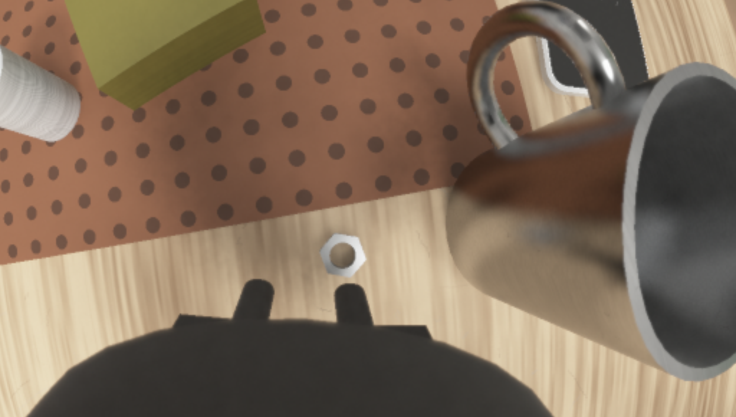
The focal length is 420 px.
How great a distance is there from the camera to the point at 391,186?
175mm

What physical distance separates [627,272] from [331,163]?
0.127 metres

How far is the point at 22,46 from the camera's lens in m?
0.156

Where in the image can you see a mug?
(581,204)

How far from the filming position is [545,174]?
98 millimetres

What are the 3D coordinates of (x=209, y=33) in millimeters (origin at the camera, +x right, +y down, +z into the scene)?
(-60, -68, 144)

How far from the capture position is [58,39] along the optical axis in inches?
6.24

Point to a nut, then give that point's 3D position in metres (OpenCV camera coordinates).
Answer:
(347, 268), at (-0.008, 0.023, 0.164)

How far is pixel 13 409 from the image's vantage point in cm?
15.0

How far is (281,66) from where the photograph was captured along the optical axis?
0.171m

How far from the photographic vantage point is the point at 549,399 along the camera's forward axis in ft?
0.596

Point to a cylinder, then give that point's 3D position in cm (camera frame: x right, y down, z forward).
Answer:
(13,92), at (-12.7, -4.3, 11.0)

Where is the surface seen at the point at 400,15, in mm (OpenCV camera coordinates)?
(16, -87, 178)

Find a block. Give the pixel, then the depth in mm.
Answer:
(163,12), 132 mm

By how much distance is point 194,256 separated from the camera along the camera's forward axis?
165mm
